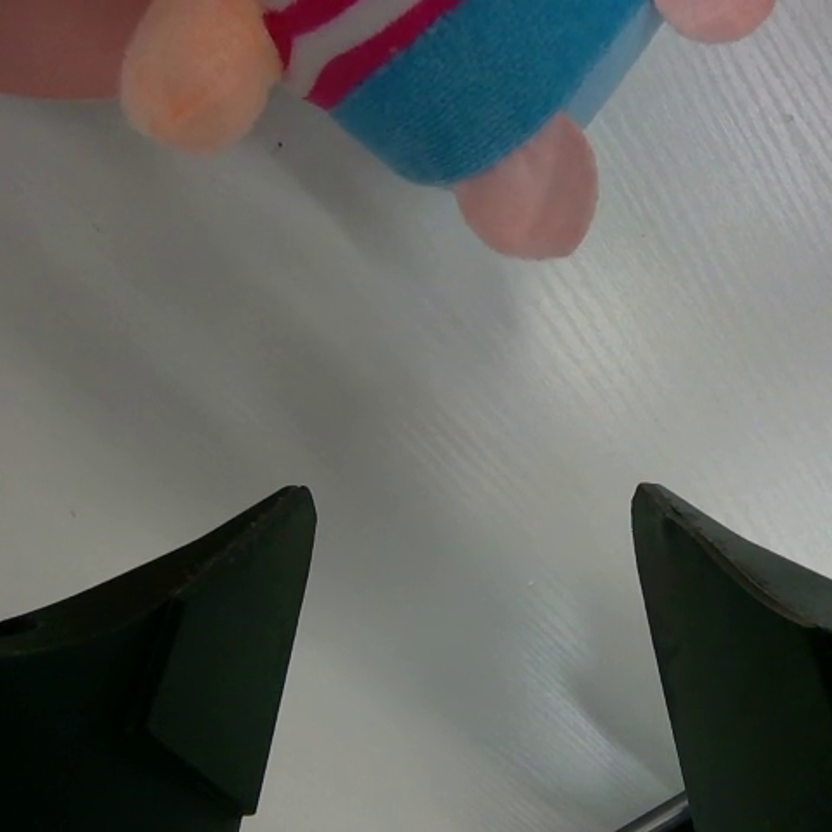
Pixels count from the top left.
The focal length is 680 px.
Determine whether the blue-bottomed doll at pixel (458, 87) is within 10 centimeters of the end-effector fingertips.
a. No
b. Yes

b

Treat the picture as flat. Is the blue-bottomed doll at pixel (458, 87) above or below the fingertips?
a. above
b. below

a

